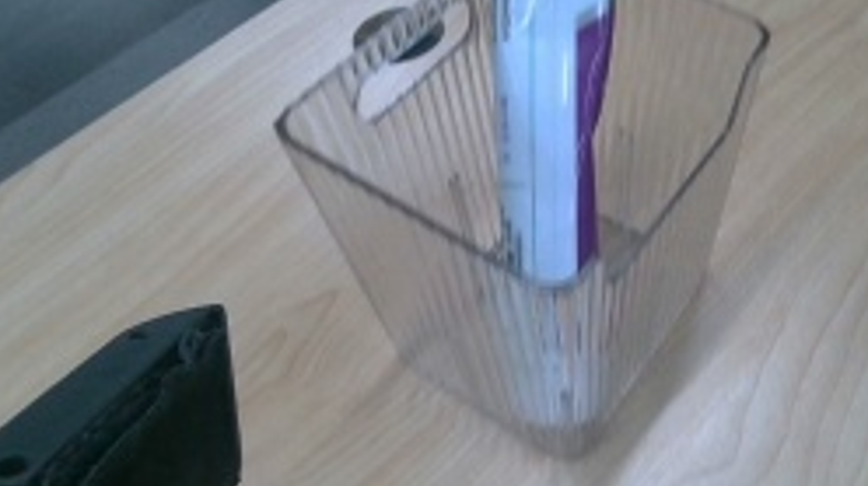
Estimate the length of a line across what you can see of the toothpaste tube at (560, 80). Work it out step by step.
Actual size ≈ 3.0 cm
Edges: (498, 80), (603, 80)
Size in the image = 603 − 498 = 105 px
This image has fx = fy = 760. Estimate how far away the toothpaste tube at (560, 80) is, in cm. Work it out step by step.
Depth = focal length × actual size / size in the image = 760 × 3.0 / 105 = 21.7 cm
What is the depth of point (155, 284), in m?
0.321
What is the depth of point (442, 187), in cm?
26.1
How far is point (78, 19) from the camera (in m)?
1.569
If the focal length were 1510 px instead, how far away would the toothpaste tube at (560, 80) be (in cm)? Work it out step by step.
Depth = focal length × actual size / size in the image = 1510 × 3.0 / 105 = 43.1 cm
